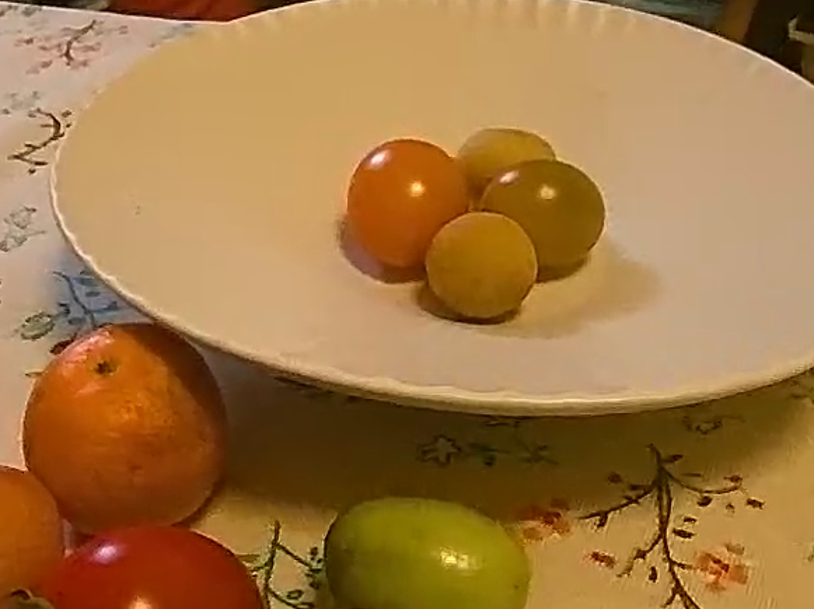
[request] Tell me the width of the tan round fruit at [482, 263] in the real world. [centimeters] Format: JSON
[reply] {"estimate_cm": 2.5}
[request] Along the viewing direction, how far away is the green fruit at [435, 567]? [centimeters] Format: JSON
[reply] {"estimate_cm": 17.0}
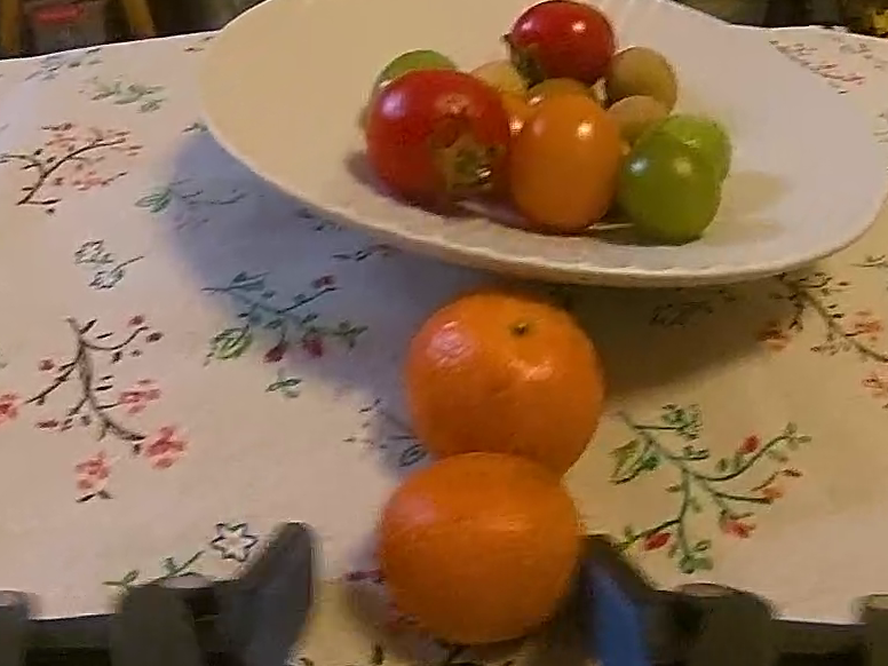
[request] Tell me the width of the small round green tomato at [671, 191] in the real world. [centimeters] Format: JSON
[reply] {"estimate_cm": 2.7}
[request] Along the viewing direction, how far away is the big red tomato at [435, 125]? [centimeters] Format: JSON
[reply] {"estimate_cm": 21.2}
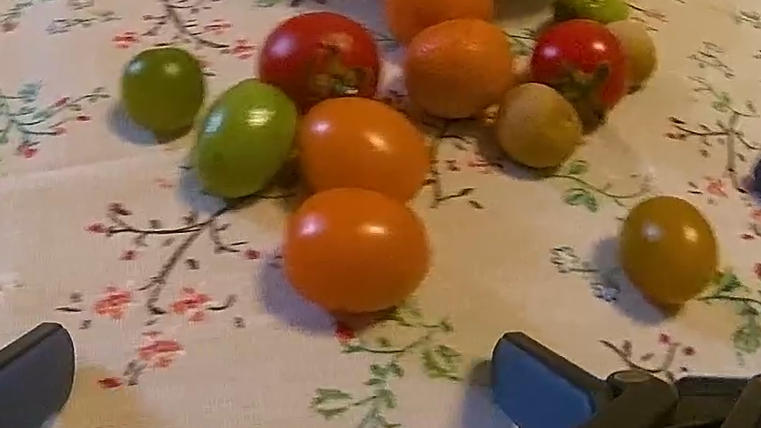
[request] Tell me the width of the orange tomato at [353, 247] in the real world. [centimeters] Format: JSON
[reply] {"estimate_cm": 3.5}
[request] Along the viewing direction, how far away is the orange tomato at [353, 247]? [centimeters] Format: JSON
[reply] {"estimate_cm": 15.0}
